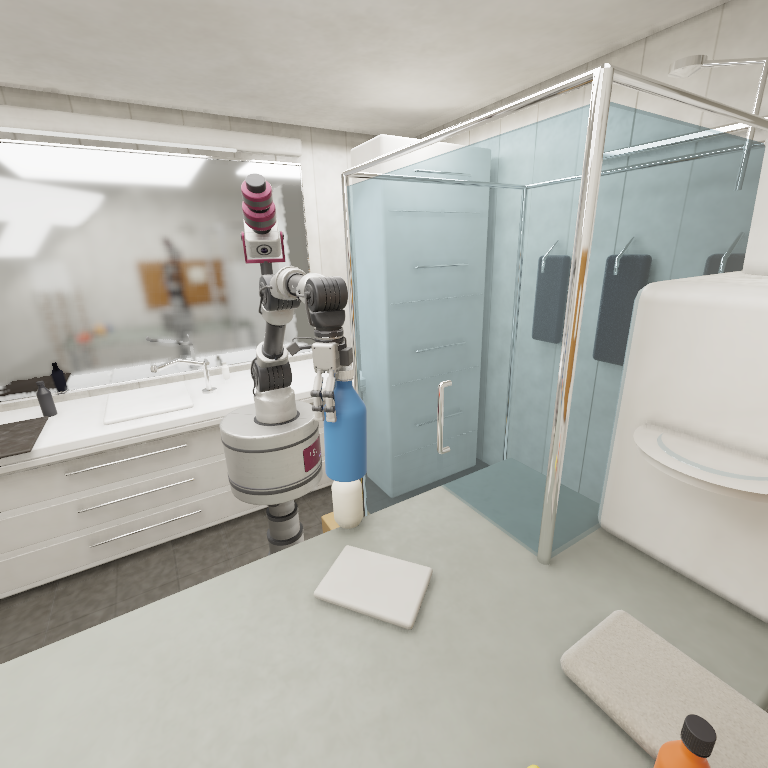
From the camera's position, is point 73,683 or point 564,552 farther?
point 564,552

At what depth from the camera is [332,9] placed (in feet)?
5.17

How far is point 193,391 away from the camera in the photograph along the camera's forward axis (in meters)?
2.77

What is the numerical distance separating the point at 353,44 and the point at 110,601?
3121mm

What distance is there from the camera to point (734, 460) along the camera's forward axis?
0.88m

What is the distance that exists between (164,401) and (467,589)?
2.22m

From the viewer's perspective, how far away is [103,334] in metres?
2.68

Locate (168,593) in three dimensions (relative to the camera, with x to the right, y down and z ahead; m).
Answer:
(-1.206, 1.173, 2.201)

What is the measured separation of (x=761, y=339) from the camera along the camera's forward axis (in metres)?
0.85

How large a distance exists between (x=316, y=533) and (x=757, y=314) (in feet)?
8.10

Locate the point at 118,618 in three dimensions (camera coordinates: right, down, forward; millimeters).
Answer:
(-687, 606, 1017)

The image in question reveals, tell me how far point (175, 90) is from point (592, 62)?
2331mm

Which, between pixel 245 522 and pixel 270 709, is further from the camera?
pixel 245 522

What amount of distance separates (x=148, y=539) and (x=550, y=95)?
2.95 meters

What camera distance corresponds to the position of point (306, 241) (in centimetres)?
322.4

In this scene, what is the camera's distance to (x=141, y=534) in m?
2.46

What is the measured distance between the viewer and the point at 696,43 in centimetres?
171.8

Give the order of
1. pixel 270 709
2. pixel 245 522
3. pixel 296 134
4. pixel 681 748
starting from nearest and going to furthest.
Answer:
pixel 681 748 → pixel 270 709 → pixel 245 522 → pixel 296 134

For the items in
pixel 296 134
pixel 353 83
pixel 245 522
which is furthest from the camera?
pixel 296 134

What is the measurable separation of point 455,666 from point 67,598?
239.8 cm

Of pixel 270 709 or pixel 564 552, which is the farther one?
pixel 564 552

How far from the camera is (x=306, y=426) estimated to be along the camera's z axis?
1347mm

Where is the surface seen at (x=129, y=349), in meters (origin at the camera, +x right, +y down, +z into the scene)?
(-1.797, -0.244, 2.777)
